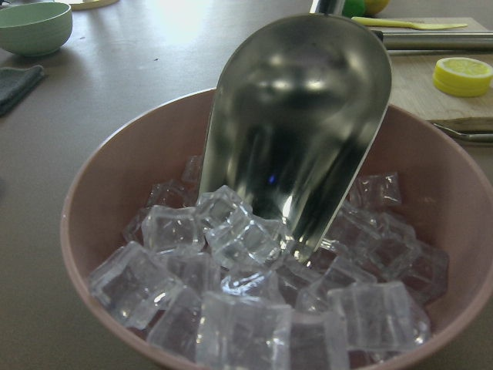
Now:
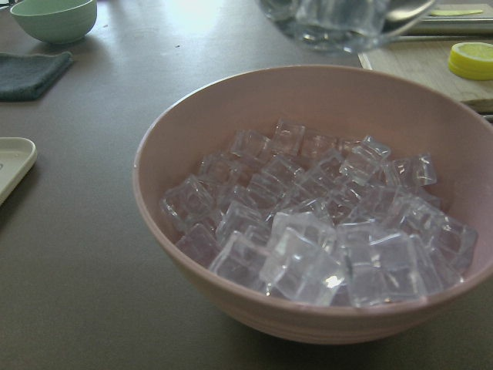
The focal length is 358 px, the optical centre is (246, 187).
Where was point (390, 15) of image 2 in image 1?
moved
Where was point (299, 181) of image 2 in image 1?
moved
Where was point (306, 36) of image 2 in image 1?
moved
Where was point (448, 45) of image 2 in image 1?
[433, 60]
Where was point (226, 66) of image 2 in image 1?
[204, 81]
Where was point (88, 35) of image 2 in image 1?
[63, 47]
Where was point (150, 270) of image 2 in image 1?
hidden
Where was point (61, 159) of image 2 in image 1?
[21, 183]
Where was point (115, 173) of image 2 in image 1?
hidden
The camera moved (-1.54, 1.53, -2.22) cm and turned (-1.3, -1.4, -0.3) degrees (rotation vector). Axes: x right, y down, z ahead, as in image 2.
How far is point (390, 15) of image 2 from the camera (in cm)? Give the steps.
Same point in image 1: it moved, so can't triangulate
Depth ≈ 15.7 cm
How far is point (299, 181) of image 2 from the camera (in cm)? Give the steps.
Same point in image 1: it moved, so can't triangulate
Depth ≈ 25.3 cm
